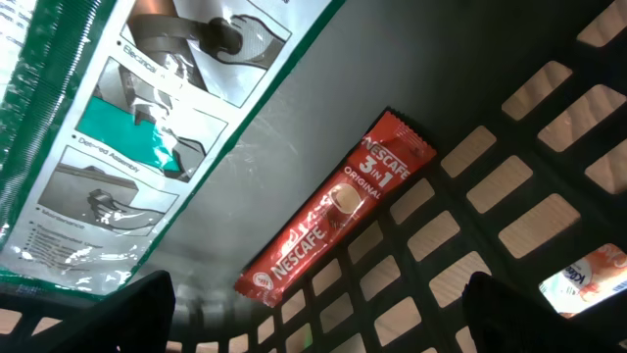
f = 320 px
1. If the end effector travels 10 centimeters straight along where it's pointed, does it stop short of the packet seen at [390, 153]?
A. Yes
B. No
B. No
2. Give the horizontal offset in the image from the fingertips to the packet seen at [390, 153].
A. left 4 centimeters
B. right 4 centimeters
B. right 4 centimeters
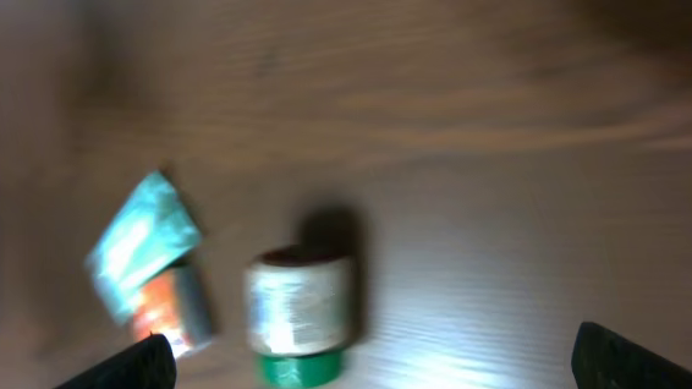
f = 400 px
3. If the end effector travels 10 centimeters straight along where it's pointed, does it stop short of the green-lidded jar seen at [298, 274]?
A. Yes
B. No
A. Yes
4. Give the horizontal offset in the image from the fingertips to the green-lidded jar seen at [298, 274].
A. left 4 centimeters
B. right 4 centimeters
A. left 4 centimeters
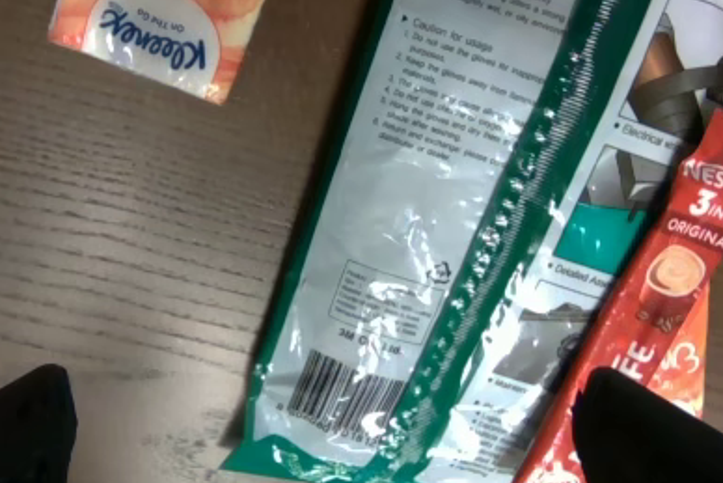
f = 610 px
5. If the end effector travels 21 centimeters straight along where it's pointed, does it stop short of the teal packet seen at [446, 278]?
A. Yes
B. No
B. No
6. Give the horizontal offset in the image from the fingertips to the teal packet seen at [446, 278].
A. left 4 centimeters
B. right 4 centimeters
B. right 4 centimeters
